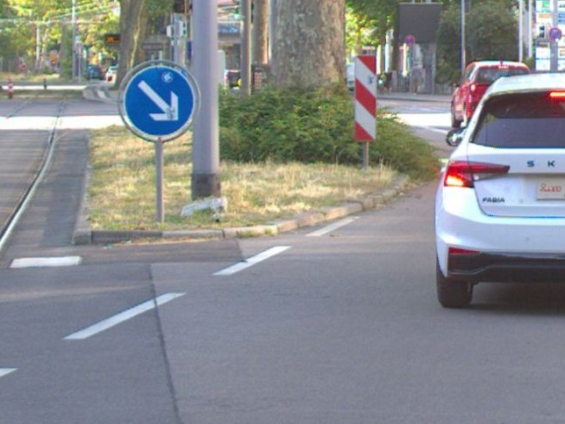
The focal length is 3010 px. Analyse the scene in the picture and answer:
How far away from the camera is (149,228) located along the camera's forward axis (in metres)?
24.9

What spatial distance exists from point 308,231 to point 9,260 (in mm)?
3148

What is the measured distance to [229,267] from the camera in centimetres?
2183

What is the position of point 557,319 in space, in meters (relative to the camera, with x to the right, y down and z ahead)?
(1.63, 0.63, 17.74)

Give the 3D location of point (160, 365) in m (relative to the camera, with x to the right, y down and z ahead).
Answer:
(-0.61, 0.76, 15.06)

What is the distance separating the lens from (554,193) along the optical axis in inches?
685

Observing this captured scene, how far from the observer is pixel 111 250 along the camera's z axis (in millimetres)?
24551

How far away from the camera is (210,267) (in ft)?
71.6

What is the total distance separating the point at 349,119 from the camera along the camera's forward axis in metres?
36.7

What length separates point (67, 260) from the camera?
911 inches

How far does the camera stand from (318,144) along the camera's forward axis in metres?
36.4

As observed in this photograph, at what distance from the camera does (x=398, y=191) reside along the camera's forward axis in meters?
31.3

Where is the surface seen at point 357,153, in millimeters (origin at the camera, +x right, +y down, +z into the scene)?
(909, -703, 36355)
